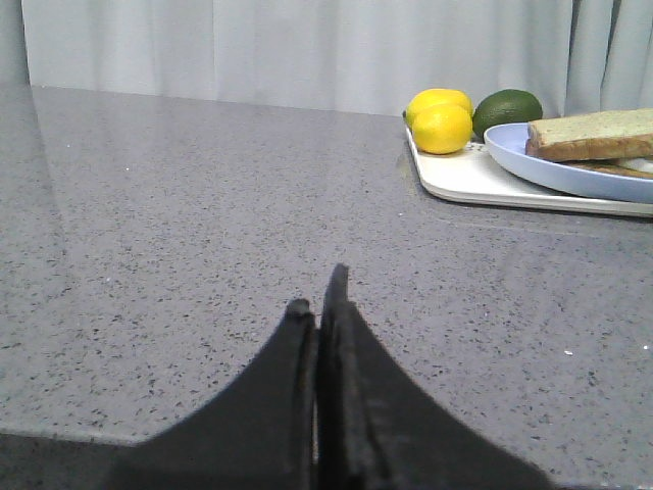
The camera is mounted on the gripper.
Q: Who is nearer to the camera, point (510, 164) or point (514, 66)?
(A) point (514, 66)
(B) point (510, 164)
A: B
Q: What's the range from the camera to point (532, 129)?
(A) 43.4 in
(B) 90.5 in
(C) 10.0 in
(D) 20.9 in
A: D
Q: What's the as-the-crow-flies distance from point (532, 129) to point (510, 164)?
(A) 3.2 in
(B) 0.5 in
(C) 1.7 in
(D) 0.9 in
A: A
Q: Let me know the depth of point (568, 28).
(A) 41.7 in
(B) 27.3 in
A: B
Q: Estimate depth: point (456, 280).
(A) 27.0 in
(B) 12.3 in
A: B
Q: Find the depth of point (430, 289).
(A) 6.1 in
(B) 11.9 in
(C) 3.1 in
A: B
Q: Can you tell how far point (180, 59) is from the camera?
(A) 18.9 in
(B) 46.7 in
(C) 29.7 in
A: C
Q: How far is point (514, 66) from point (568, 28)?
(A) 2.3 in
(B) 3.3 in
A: B
